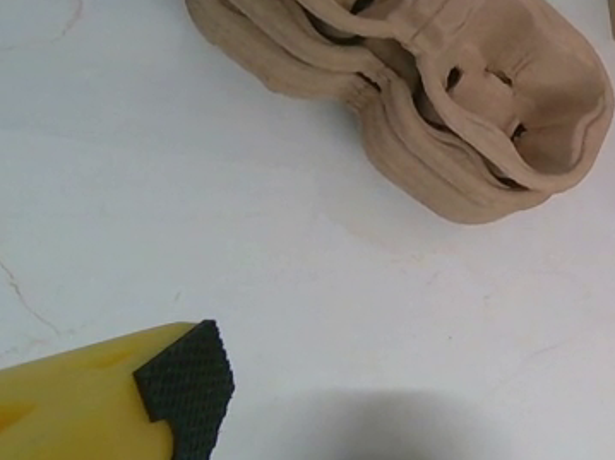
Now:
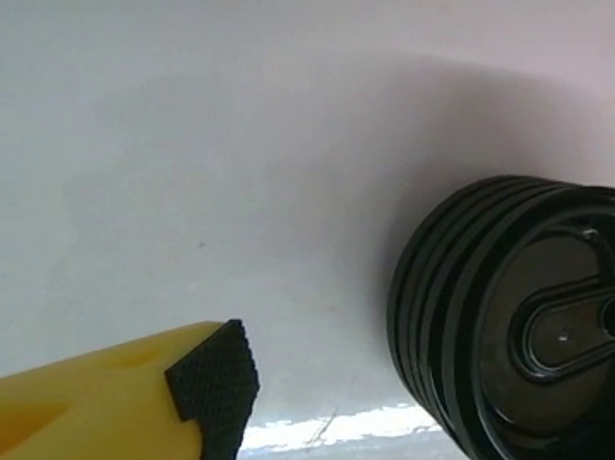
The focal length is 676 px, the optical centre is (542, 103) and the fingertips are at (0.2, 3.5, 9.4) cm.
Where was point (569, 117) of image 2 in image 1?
[450, 419]
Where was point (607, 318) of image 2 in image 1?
out of view
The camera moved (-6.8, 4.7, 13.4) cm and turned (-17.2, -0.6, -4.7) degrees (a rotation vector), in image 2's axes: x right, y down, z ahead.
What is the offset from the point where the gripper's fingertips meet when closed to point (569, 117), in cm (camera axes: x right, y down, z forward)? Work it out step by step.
In image 1: (450, 419)
Lens distortion: small
Corrected for the turn = (450, 419) rotated by (17.2, 0.6, 4.7) degrees = (449, 189)
Shift in x = 449 - 569 = -120 px
Pixels from centre = 449 - 542 = -93 px
Depth = (focal length · move right - pixels from centre · move ahead) / shift = (676 · (-6.8) - (-93) · 13.4) / (-120) = (-4596.8 - (-1246.2)) / (-120) = -3350.6 / (-120) = 27.9 cm
Right of the camera = (x - centre x) · depth / focal length = (569 - 542) · 27.9 / 676 = 1.1 cm
Down from the camera = (y - centre y) · depth / focal length = (117 - 103) · 27.9 / 676 = 0.6 cm
Offset = (right, down, depth) - fingertips = (1.1, 0.6, 27.9) - (0.2, 3.5, 9.4) = (0.9, -2.9, 18.5) cm
Would closing now pinch that exact spot? no
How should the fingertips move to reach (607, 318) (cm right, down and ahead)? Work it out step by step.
In image 1: out of view, so can't triangulate
Estimated depth ≈ 22.3 cm
Right of the camera = (x - centre x) · depth / focal length = (607 - 542) · 22.3 / 676 = 2.1 cm
Down from the camera = (y - centre y) · depth / focal length = (318 - 103) · 22.3 / 676 = 7.1 cm
Offset = (right, down, depth) - fingertips = (2.1, 7.1, 22.3) - (0.2, 3.5, 9.4) = (1.9, 3.6, 12.9) cm
Would closing now pinch that exact spot? no
